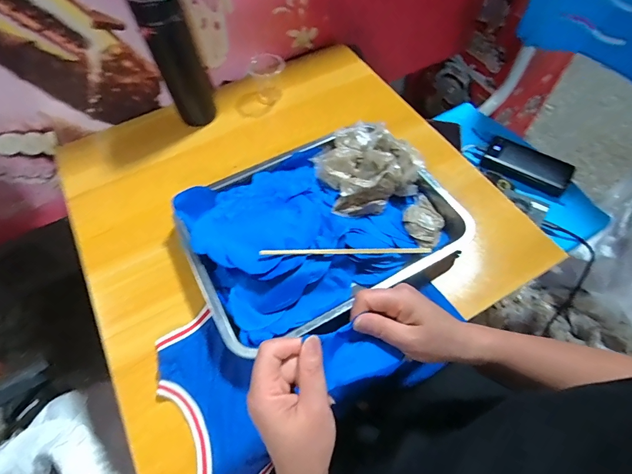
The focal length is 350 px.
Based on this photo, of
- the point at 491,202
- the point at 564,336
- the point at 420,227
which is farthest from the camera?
the point at 564,336

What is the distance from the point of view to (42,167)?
0.68 metres

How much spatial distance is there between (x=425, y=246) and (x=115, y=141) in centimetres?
62.3

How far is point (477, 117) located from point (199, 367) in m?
0.82

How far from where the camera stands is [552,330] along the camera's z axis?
88.3cm

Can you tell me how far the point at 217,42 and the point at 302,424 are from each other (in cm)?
68.5

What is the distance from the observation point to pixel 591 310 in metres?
0.93

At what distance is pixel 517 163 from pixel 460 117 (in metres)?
0.18

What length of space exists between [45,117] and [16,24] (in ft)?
0.48

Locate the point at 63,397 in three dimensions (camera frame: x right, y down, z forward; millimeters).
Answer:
(-489, 311, 686)

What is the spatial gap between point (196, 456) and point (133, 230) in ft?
1.07

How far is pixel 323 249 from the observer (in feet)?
1.49

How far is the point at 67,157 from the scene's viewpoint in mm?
670

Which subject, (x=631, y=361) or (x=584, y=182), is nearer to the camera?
(x=631, y=361)

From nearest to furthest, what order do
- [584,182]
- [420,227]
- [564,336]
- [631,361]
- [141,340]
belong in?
[631,361], [141,340], [420,227], [564,336], [584,182]

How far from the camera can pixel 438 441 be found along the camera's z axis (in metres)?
0.33

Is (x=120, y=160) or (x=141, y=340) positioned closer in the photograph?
(x=141, y=340)

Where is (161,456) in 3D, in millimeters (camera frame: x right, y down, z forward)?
(-170, 242, 390)

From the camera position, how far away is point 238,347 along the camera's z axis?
0.40 meters

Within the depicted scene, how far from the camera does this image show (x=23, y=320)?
1.03m

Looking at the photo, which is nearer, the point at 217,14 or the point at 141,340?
the point at 141,340

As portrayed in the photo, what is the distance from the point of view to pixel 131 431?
398mm

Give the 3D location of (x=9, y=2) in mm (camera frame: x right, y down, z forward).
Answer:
(-433, -332, 501)
